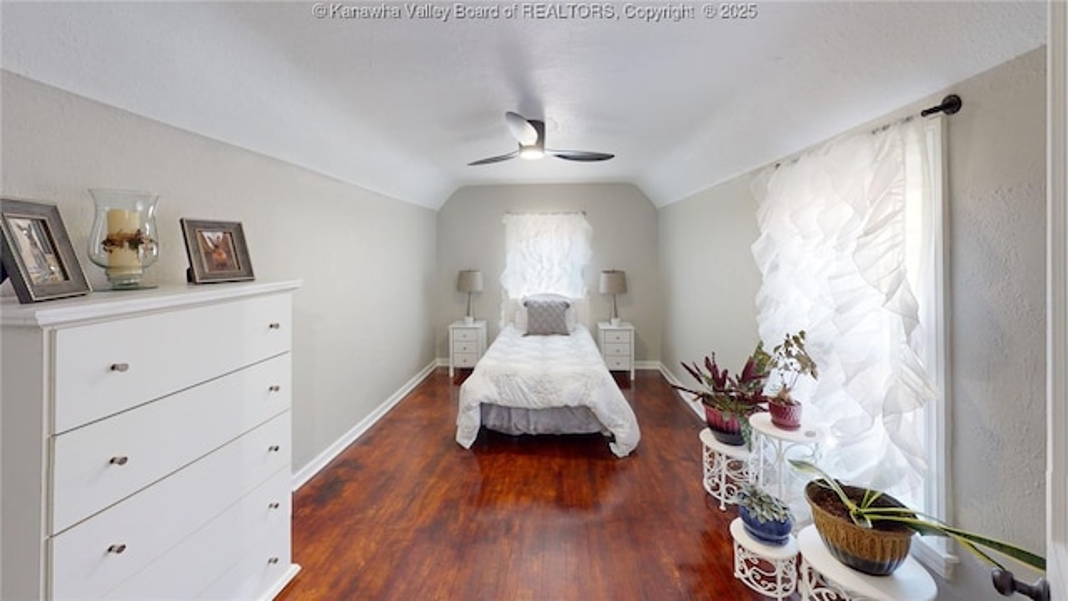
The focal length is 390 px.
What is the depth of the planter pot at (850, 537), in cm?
115.3
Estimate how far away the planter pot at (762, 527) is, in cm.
153.5
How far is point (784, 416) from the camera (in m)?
1.79
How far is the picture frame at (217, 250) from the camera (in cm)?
162.9
